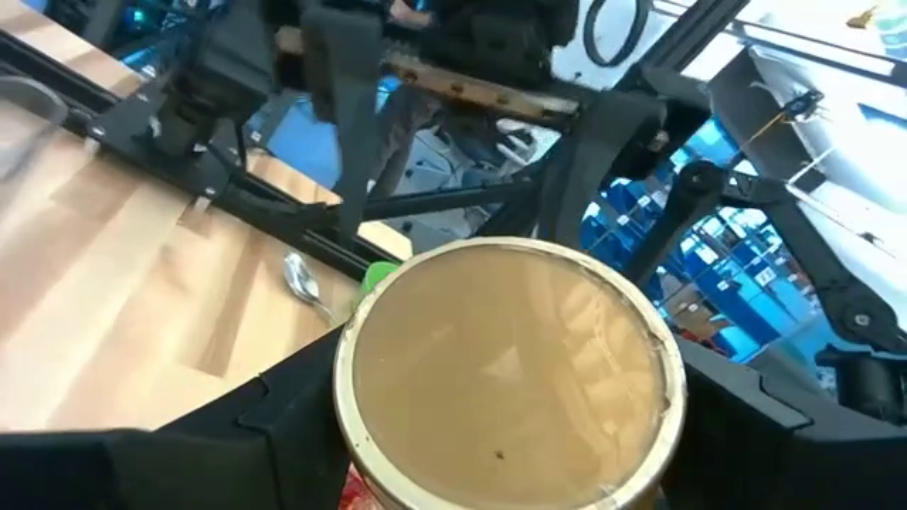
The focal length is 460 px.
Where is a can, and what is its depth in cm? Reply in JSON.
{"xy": [508, 373], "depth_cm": 8.0}
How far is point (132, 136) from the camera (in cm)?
45.3
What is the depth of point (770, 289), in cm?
480.7
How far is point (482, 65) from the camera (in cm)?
18.8
